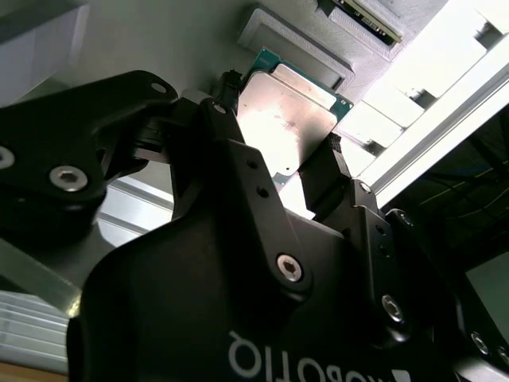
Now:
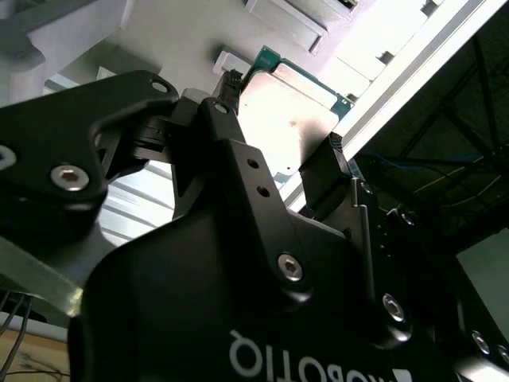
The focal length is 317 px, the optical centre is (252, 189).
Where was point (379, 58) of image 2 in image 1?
[415, 99]
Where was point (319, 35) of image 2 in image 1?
[341, 76]
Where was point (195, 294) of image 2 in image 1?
on the gripper
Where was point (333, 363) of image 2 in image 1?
on the gripper
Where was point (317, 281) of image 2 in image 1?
on the gripper
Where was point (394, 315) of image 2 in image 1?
on the gripper
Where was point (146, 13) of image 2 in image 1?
[104, 44]
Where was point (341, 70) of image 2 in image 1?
[366, 116]
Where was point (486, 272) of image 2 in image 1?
[495, 292]
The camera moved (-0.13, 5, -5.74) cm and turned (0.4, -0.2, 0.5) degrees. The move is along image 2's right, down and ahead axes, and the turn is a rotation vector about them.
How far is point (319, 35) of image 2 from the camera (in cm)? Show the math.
Match in image 1: (341, 76)
Lens distortion: small
Without the rotation = (341, 76) rotated by (-0.4, 0.2, -0.5) degrees = (341, 78)
Disparity in y = 78 − 35 = 43 px
Pixels from centre = 78 − 189 = -111 px
Depth = (focal length × move down − pixels from centre × move ahead) / disparity = (317 × 5 − (-111) × (-5.74)) / 43 = (1585 − 637.14) / 43 = 947.86 / 43 = 22.0 cm
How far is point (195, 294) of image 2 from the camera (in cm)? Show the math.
Match in image 1: it moves with the camera, so can't triangulate
Depth by eye ≈ 6.3 cm
